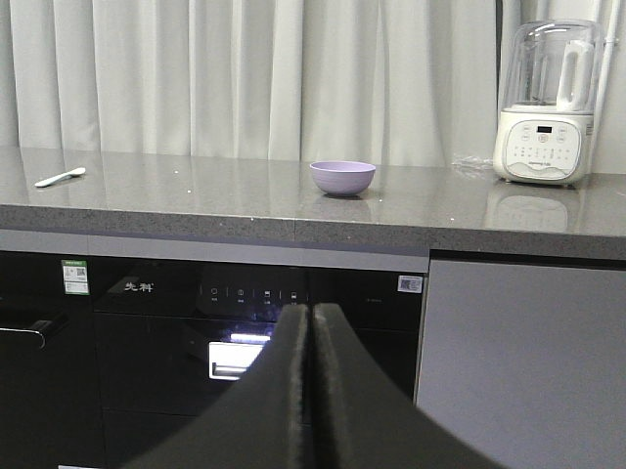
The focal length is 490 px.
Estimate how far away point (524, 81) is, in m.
1.166
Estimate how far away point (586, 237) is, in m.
0.769
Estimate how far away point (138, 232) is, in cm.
82.6
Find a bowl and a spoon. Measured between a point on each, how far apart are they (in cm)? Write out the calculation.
Bowl: pixel (337, 178), depth ~ 92.3 cm
Spoon: pixel (79, 171), depth ~ 108.2 cm
Offset across the image ~ 56.0 cm
Depth offset = 108.2 - 92.3 = 15.9 cm
Distance = sqrt(offset across the image**2 + depth offset**2) = sqrt(56.0**2 + 15.9**2) = 58.2 cm
